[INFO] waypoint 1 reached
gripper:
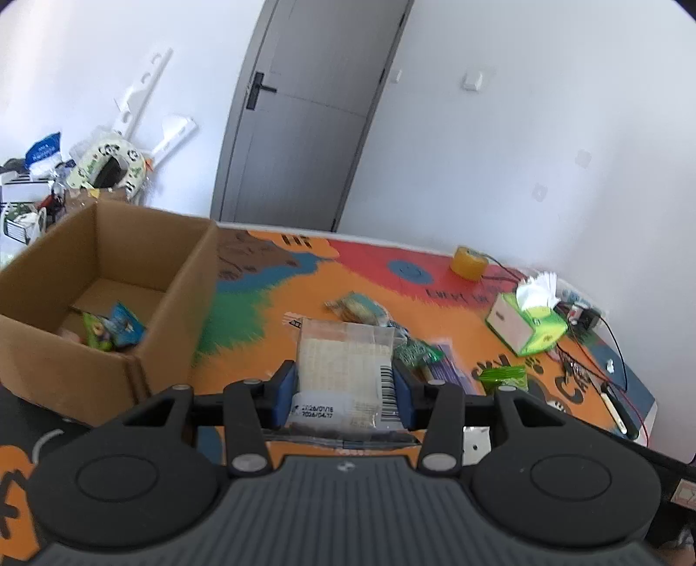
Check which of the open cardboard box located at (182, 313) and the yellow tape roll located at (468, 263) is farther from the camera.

The yellow tape roll.

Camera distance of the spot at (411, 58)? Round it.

1.4 metres.

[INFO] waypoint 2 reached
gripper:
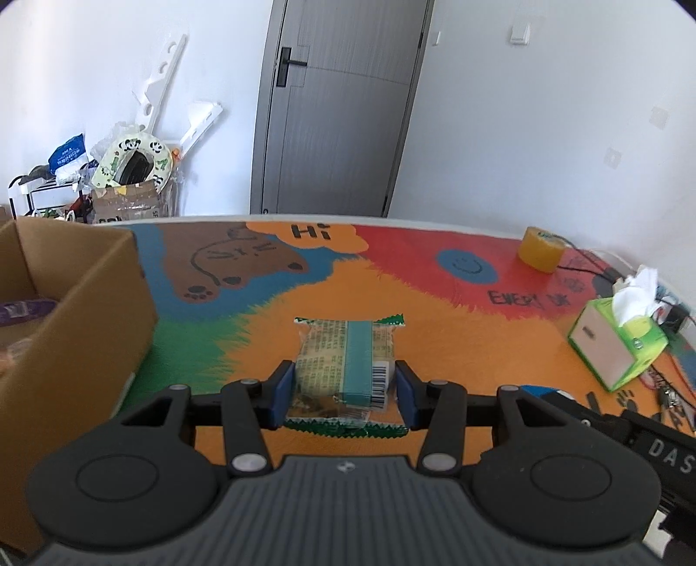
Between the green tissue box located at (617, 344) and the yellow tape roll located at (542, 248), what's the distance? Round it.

0.2 metres.

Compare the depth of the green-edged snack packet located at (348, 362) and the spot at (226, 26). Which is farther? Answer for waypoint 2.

The spot at (226, 26).

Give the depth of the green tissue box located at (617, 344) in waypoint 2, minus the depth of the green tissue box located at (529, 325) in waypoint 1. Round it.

-0.2 metres.

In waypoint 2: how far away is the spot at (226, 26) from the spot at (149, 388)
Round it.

1.7 metres.

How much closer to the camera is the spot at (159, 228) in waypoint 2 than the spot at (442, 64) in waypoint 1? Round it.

0.9 metres.

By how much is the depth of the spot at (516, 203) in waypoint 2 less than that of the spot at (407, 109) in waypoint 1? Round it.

0.5 metres.

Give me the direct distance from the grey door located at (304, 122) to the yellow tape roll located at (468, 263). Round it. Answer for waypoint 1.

1.5 metres.

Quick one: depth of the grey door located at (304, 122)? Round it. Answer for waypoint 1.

1.7 metres.

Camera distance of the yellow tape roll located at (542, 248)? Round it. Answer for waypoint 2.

0.4 metres.

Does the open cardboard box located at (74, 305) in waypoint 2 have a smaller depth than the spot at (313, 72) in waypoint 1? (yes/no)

Yes.

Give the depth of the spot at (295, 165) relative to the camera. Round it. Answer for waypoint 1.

1.8 metres.

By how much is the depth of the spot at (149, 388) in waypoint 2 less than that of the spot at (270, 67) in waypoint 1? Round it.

1.2 metres.

